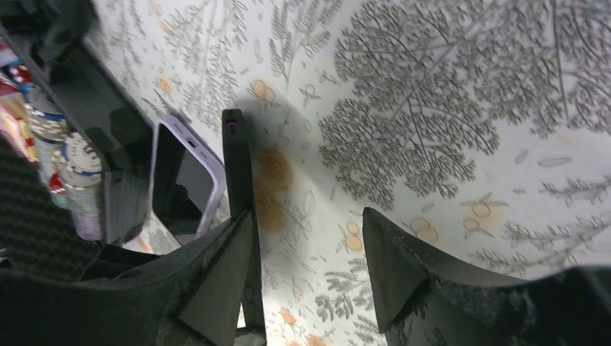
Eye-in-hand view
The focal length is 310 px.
The straight-line distance between the gripper tips and the phone near (187, 171) is 14.3 centimetres.
